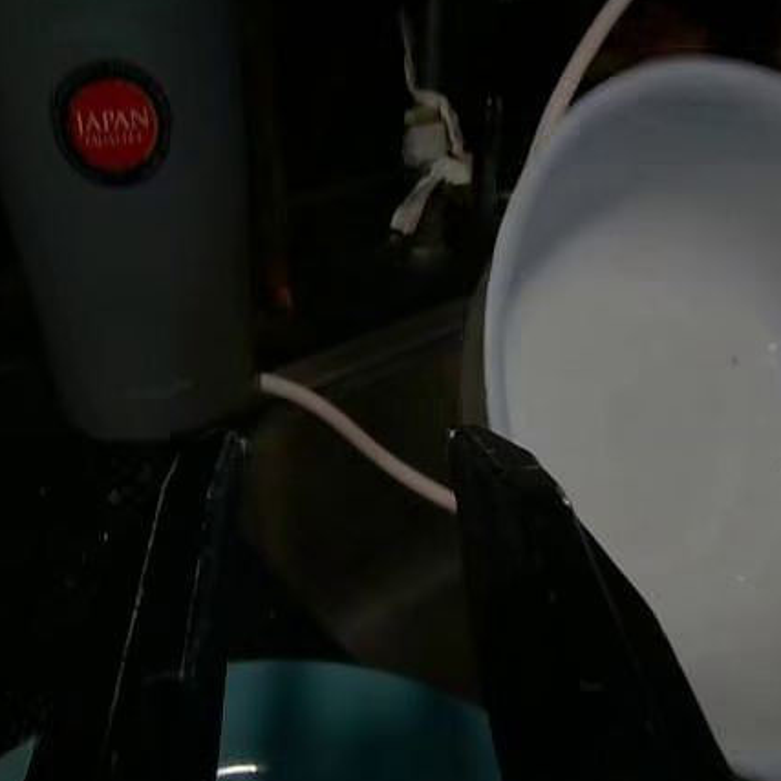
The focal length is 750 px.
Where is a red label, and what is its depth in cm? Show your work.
Pixel: (114, 130)
Edge pixels: (101, 79), (124, 171)
Size in the image = √((124 - 101)² + (171 - 79)²) = 95 px
Real size ≈ 3.6 cm
Depth = focal length × real size / size in the image = 750 × 3.6 / 95 = 28.4 cm
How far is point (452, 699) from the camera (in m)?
0.208
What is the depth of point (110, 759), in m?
0.061
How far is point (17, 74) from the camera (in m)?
0.291
